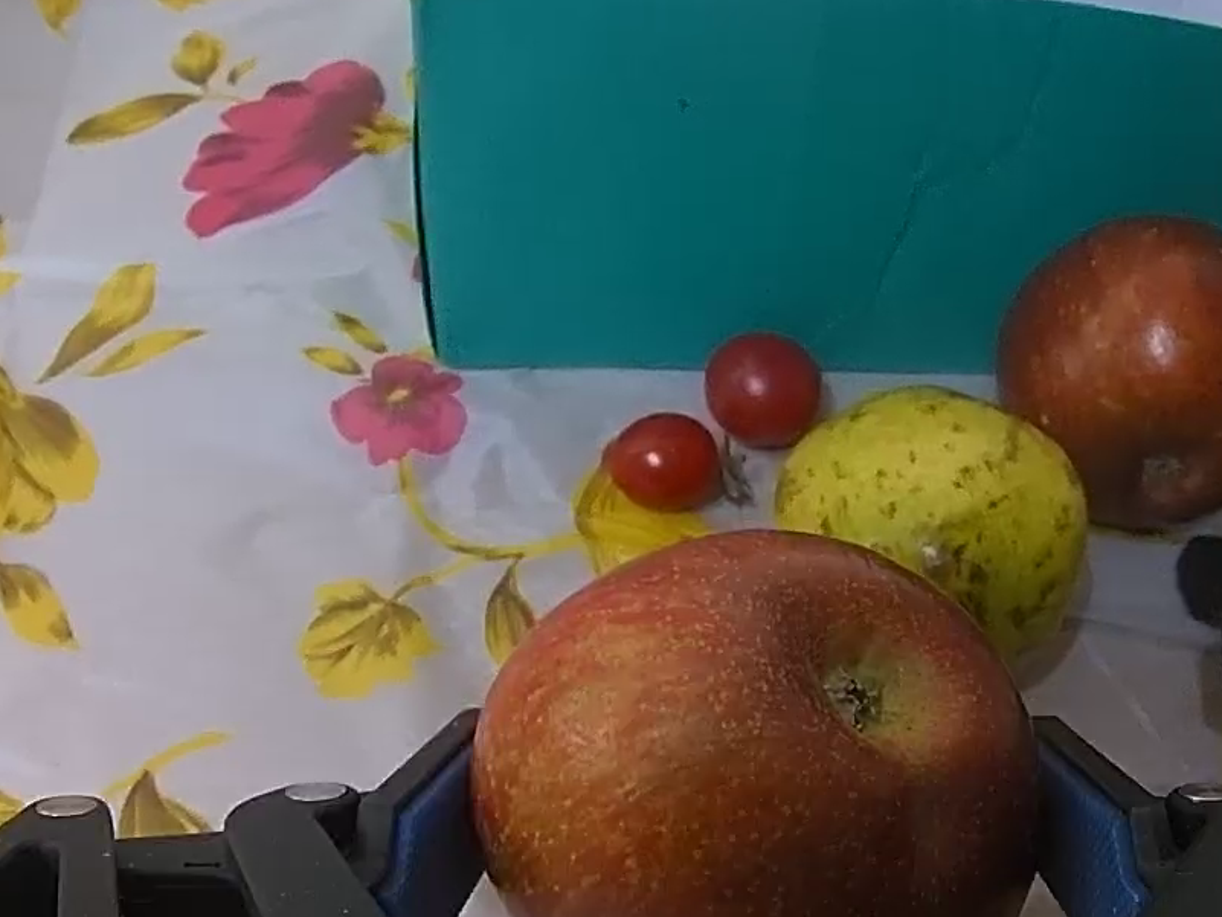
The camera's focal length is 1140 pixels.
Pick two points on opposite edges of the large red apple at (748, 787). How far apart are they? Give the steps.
True span ≈ 6.0 cm
Edges: (472, 787), (1039, 787)
Apparent span = 1039 − 472 = 567 px
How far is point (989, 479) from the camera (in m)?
0.197
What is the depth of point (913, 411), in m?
0.205
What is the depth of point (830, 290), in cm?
26.8
